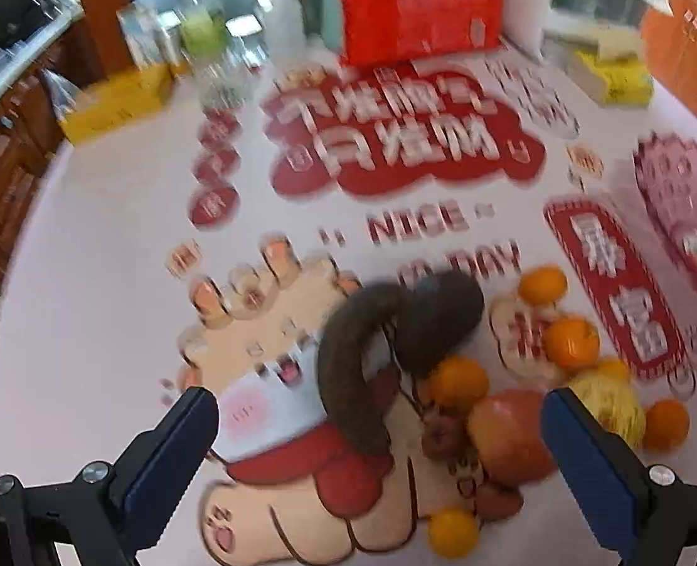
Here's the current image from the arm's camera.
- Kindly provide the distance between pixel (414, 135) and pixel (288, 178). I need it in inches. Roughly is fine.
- Somewhere around 6 inches.
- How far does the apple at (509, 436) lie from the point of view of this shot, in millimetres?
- That's 198 millimetres.
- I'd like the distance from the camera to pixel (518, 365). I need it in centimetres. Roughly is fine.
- Roughly 27 centimetres from the viewpoint.
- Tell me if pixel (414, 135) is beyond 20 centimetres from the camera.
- Yep.
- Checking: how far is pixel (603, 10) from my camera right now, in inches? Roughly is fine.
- 17 inches.
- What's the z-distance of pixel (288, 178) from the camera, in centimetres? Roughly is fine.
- 39 centimetres, roughly.
